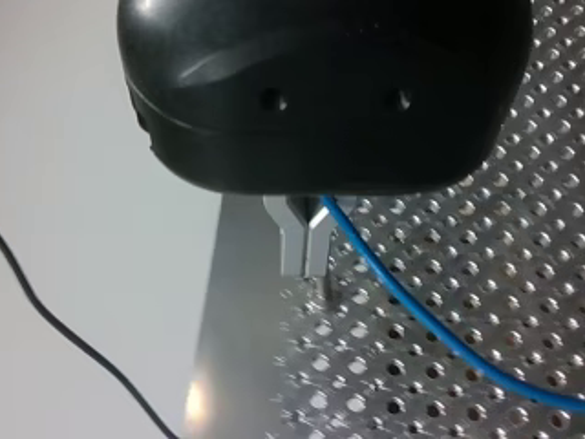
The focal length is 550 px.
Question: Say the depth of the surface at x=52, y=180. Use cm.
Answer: Roughly 39.0 cm from the viewpoint.

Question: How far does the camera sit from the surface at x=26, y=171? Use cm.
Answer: 39.6 cm, roughly.

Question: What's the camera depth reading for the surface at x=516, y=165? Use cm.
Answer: That's 35.2 cm.

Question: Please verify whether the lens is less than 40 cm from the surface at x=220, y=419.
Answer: Yes.

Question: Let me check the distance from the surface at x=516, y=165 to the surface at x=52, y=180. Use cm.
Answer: Estimated: 31.1 cm.

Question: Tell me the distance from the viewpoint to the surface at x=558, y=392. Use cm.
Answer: About 28.7 cm from the camera.

